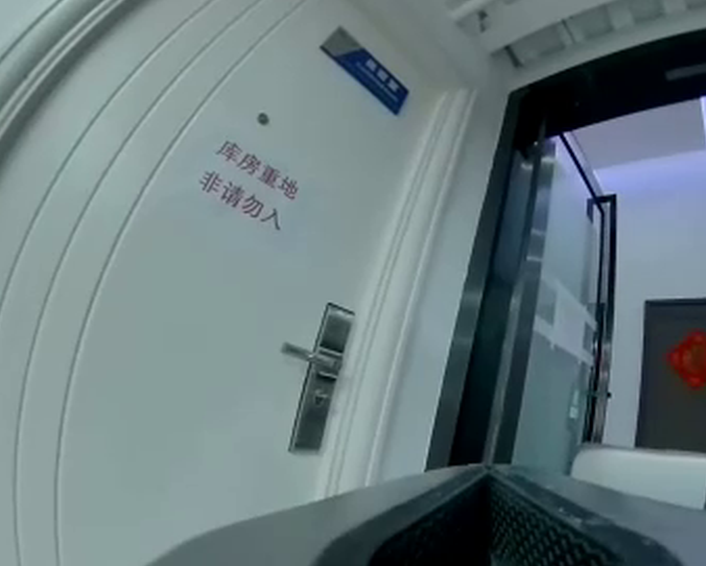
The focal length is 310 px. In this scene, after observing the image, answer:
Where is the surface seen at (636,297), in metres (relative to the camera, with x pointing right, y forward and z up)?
(3.010, 2.486, -0.092)

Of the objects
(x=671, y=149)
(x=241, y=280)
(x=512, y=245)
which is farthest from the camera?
(x=671, y=149)

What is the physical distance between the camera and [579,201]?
1.26 metres

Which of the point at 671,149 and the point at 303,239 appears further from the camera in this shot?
the point at 671,149

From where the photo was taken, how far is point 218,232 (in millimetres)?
627

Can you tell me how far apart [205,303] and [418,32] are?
104.4 centimetres

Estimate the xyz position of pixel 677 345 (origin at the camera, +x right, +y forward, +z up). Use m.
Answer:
(3.187, 1.989, -0.586)

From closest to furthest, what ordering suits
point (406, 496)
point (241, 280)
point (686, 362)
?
point (406, 496)
point (241, 280)
point (686, 362)

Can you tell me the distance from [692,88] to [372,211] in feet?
4.91

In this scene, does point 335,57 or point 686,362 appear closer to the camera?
point 335,57

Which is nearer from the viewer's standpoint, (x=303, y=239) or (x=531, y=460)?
(x=303, y=239)

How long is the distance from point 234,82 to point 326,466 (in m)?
0.84

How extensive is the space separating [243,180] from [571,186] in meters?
1.37

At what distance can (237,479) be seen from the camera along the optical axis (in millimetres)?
575

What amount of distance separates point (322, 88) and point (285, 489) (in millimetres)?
916

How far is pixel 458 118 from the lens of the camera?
98.4 cm

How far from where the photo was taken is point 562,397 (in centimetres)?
98.3

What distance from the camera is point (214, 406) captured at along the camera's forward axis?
58.3cm

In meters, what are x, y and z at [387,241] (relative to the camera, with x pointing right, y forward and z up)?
(0.084, 0.817, 0.107)

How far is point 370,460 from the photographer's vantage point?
0.67 meters

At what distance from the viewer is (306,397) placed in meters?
0.67

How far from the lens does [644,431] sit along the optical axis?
1.98 meters

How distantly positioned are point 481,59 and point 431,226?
0.93 m
